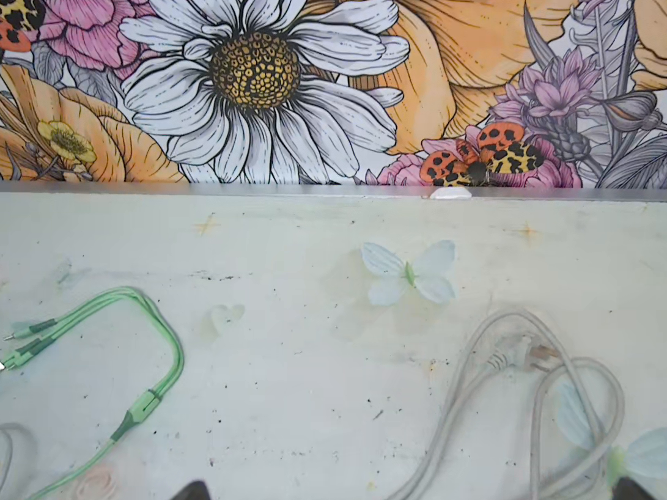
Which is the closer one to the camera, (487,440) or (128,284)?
(487,440)

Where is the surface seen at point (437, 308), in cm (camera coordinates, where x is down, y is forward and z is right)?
(5.6, 39.3, 10.4)

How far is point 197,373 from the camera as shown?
39.6 cm

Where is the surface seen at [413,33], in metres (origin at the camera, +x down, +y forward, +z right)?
(-0.204, 0.416, 0.084)

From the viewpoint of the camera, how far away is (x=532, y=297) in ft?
1.25

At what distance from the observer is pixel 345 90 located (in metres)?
0.47

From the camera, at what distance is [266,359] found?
1.286 ft

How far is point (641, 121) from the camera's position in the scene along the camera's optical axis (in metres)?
0.42

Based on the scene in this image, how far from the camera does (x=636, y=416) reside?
0.29 meters

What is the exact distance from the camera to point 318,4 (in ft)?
1.38

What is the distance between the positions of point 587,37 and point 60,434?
0.58m

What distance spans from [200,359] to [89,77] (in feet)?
1.12

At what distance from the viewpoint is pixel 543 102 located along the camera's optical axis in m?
0.43

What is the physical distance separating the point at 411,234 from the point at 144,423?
0.990 feet

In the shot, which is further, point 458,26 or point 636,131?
point 636,131

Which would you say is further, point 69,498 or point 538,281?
point 538,281

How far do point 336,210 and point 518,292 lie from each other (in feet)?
0.76
